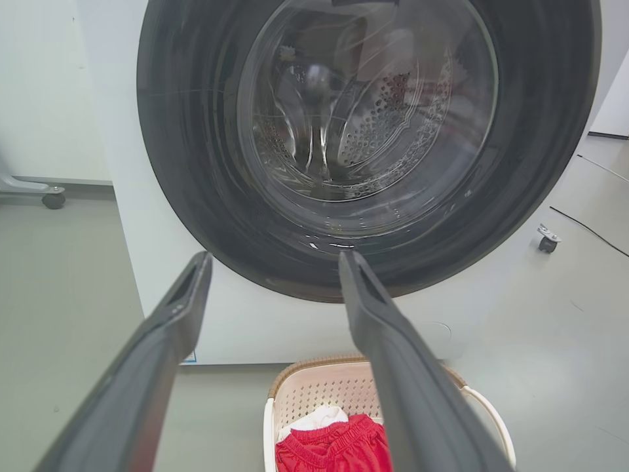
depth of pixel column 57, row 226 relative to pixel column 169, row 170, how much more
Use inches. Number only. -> 21.2
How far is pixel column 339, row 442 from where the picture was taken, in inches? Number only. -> 17.9
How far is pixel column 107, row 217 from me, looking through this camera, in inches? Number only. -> 38.9
